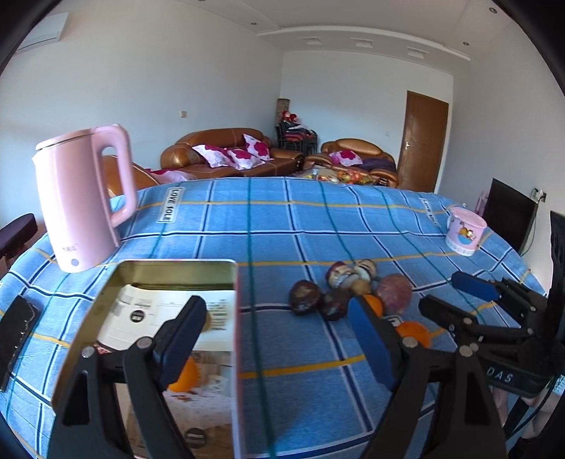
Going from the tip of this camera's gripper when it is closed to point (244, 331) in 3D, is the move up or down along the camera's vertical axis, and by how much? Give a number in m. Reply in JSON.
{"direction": "down", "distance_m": 0.056}

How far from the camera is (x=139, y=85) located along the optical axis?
59.25 inches

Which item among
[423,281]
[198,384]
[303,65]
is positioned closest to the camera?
[198,384]

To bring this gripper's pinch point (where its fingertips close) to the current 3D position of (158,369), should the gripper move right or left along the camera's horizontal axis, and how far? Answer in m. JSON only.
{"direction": "left", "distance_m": 0.044}

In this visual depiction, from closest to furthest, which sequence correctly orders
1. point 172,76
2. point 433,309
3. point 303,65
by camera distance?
point 433,309, point 172,76, point 303,65

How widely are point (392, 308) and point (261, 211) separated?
0.916 ft

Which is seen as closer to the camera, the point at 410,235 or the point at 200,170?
the point at 410,235

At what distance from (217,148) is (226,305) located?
2383 millimetres

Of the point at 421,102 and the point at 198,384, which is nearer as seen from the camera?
the point at 198,384

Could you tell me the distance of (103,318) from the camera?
0.164 metres

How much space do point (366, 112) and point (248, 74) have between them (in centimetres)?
230.1

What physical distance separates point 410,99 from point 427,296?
458.0 centimetres

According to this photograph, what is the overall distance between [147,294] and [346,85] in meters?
4.615

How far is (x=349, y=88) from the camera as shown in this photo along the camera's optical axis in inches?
128.44

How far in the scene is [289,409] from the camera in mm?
133

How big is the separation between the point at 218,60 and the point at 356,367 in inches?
140.68

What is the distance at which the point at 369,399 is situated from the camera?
136 mm

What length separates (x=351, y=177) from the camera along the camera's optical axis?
191.9cm

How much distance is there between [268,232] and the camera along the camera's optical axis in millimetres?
363

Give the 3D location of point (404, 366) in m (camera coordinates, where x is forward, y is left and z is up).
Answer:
(0.060, -0.048, -0.047)

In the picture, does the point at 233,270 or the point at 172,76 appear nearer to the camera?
the point at 233,270

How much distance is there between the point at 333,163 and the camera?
3.158 metres

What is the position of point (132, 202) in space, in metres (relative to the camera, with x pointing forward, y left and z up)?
(0.293, 0.236, 0.063)

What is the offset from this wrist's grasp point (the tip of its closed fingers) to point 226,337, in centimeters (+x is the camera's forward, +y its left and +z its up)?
(6.2, 4.9, -5.9)

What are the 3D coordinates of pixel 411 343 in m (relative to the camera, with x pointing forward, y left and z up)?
(0.069, -0.056, -0.042)

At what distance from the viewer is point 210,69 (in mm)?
2217

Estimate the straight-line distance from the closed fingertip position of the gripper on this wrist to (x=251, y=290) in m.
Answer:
0.128
